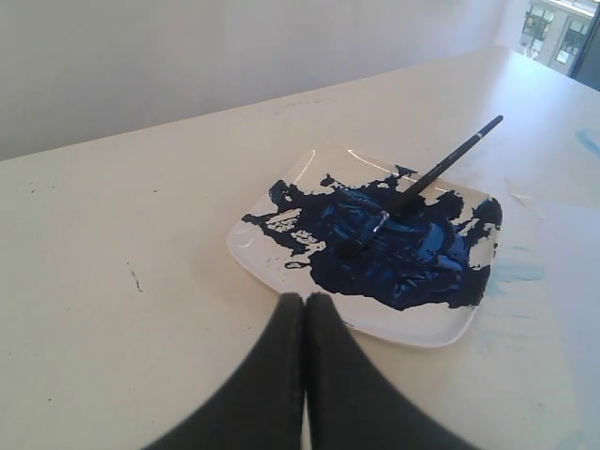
Verify: point (451, 93) has smaller depth from the camera than point (50, 300). (yes/no) Answer: No.
The plate seen at (413, 329) and point (50, 300): distance (cm)? Roughly is fine. Answer: 31 centimetres.
Out of point (258, 357) and the plate seen at (413, 329), which is closer in? Answer: Point (258, 357).
